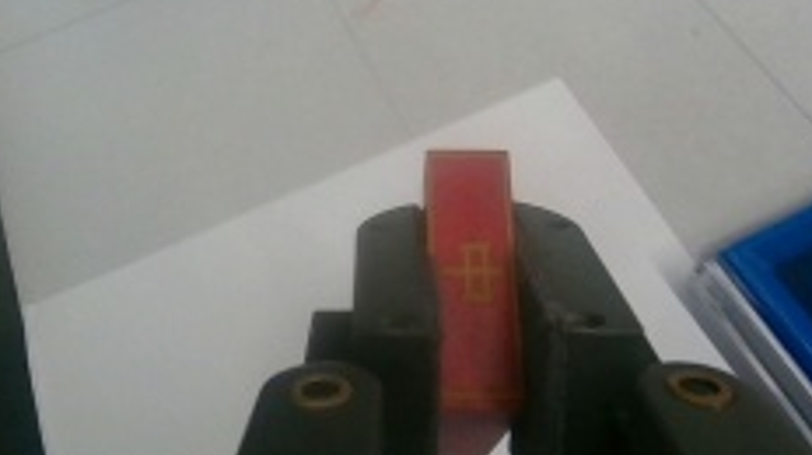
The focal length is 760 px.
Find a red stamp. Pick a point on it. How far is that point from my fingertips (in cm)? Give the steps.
Where the fingertips would meet: pixel (454, 271), depth ~ 11.2 cm
Red stamp: pixel (477, 281), depth ~ 9.2 cm
Ahead = object depth - fingertip depth = 9.2 - 11.2 = -2.0 cm
Right of the fingertips ~ 0.1 cm
Down from the fingertips ~ 0.0 cm
Distance = sqrt(ahead**2 + right**2 + down**2) = sqrt((-2.0)**2 + 0.1**2 + 0.0**2) = 2.0 cm
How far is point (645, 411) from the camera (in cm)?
6.9
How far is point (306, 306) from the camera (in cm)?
18.0
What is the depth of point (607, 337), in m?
0.075
